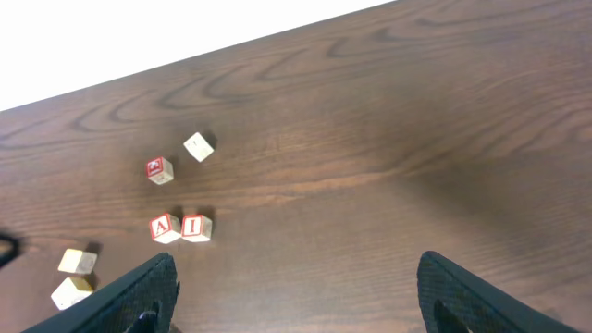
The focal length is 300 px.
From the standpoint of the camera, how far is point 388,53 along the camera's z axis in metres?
0.51

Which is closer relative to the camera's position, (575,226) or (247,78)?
(575,226)

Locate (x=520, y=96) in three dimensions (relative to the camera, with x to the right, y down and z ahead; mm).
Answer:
(325, -98, 426)

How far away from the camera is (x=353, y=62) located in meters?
0.52

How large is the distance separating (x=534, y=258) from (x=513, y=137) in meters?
0.16

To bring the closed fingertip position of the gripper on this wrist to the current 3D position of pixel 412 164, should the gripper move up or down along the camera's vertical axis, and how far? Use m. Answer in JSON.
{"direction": "up", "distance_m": 0.036}

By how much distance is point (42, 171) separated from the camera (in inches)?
22.42

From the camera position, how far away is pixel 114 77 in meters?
0.64

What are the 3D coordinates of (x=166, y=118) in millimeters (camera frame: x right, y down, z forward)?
(-234, -86, 556)

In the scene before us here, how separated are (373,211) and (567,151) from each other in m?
0.26

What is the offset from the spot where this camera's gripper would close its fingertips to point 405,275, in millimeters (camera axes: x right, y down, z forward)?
(136, 98, 267)

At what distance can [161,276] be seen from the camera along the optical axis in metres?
0.09

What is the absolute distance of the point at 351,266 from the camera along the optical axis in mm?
379

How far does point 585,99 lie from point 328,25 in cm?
40.7

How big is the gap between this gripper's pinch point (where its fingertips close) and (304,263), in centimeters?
31.3

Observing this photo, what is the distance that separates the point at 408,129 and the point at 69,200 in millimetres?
580

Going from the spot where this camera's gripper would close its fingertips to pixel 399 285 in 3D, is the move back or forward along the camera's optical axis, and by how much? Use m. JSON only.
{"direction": "forward", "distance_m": 0.263}

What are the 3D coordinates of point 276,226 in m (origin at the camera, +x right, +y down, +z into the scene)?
(-0.024, 0.086, 0.423)

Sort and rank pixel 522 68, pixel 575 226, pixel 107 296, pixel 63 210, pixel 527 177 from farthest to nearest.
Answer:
pixel 63 210
pixel 522 68
pixel 527 177
pixel 575 226
pixel 107 296

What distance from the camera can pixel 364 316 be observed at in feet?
1.16

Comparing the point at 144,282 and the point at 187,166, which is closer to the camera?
the point at 144,282

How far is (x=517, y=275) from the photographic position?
336mm

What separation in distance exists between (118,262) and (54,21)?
0.47m

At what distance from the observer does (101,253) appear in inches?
18.26

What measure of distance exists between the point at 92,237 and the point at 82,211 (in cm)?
5.7

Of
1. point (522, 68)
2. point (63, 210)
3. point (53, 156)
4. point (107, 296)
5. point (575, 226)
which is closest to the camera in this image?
point (107, 296)

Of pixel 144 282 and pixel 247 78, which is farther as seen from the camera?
pixel 247 78
